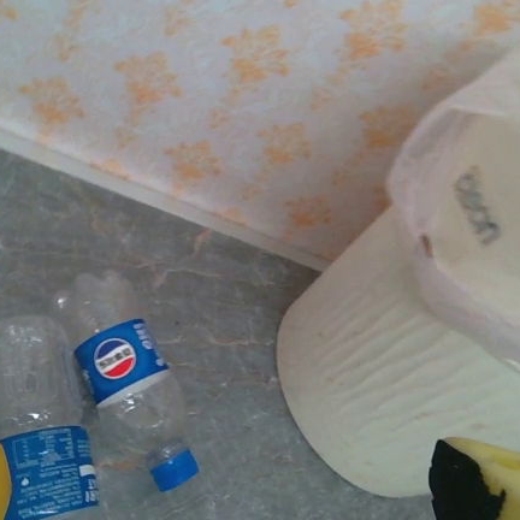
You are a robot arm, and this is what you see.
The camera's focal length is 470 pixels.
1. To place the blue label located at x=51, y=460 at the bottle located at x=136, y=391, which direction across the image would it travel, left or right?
right
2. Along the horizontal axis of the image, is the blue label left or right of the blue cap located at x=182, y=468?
left
